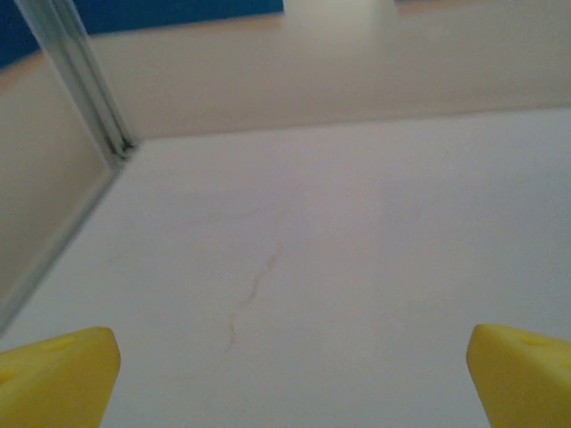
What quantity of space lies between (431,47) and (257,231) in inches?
12.11

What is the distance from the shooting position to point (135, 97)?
0.487m

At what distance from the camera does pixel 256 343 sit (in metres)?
0.233

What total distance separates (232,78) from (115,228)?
244 mm

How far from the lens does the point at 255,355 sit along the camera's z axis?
0.744 ft

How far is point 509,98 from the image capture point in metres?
0.444

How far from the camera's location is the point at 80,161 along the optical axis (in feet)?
1.519

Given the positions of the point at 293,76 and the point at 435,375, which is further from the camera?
the point at 293,76

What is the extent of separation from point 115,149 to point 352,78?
0.350 meters

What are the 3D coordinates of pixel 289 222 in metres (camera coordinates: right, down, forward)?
(0.003, 0.008, 0.321)

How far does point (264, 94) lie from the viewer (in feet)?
1.539

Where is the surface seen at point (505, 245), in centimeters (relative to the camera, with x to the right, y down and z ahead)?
(17.0, 2.5, 27.0)

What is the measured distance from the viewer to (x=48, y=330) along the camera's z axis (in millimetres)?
262

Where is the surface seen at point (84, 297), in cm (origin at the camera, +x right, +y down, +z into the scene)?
(-16.3, 6.8, 28.2)

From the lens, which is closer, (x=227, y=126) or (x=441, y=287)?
(x=441, y=287)

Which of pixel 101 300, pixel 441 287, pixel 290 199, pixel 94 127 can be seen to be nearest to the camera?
pixel 441 287

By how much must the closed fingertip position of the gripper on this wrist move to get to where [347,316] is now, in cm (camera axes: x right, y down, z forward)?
(4.1, 3.6, 14.7)

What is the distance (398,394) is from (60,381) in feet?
0.594

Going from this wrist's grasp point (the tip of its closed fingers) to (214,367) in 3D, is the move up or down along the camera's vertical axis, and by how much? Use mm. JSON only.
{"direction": "down", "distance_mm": 64}

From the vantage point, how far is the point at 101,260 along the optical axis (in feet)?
1.025

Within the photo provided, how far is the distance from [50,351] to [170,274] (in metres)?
0.218

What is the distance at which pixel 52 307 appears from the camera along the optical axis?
279 mm

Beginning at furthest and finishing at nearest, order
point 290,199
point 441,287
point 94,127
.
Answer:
point 94,127 → point 290,199 → point 441,287

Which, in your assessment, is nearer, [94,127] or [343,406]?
[343,406]

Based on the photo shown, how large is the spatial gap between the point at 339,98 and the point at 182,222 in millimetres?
266

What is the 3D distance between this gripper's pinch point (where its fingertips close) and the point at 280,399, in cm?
13.3

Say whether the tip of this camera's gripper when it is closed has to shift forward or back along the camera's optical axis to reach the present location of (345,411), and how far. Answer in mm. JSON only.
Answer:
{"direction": "forward", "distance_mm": 102}
